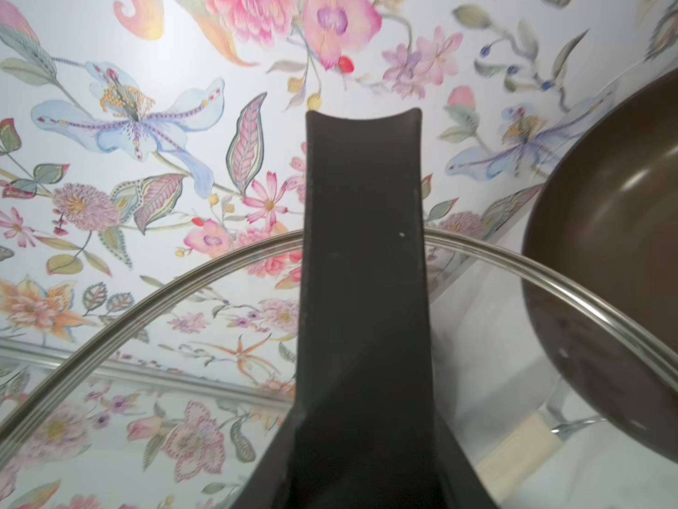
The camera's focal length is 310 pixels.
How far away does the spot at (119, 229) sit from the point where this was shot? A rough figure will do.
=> approximately 57 cm
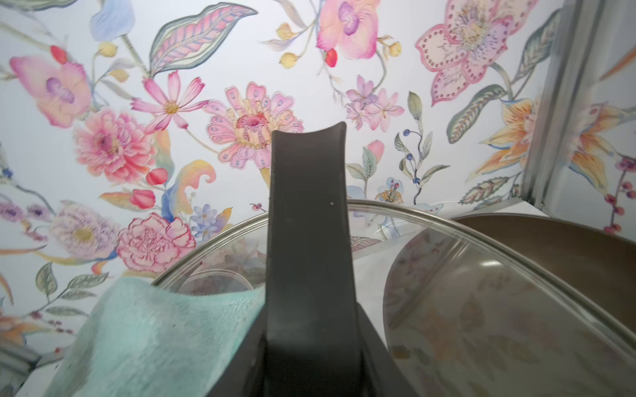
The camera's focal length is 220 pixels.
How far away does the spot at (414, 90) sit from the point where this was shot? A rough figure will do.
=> approximately 36 cm
